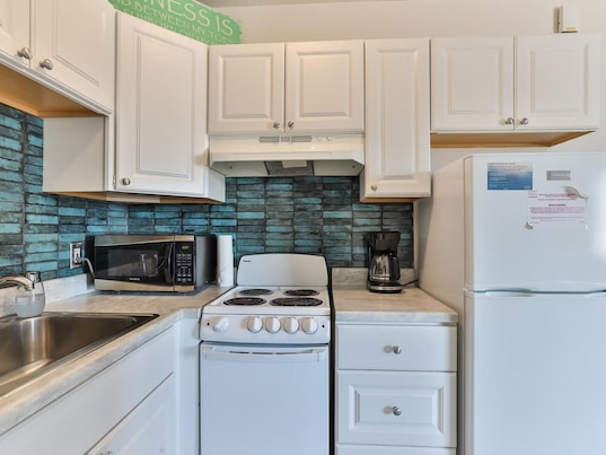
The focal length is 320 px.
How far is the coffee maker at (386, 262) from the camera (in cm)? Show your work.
Endpoints: (385, 231), (384, 293)
Actual size ≈ 33.6 cm
Apparent size = √((385 − 384)² + (293 − 231)²) = 62 px
Depth = focal length × actual size / apparent size = 320 × 33.6 / 62 = 173.4 cm
